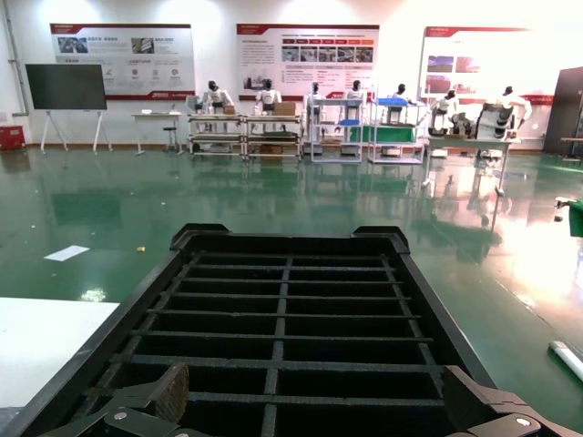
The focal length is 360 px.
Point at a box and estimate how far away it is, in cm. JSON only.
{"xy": [11, 134], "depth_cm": 622.1}
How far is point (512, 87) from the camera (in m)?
6.037
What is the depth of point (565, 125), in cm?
616.1
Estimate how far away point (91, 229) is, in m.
3.046
